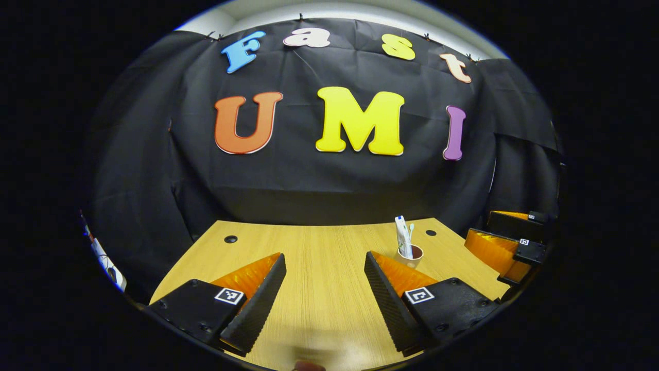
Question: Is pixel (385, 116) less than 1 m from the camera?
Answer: Yes

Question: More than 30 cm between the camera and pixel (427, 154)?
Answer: Yes

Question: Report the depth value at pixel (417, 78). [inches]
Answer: Roughly 19.8 in from the viewpoint.

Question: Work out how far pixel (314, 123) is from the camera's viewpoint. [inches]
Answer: I'd estimate 20.6 in.

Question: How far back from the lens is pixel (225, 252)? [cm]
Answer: Estimated at 43.8 cm.

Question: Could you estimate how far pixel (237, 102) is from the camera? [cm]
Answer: Approximately 47.4 cm.

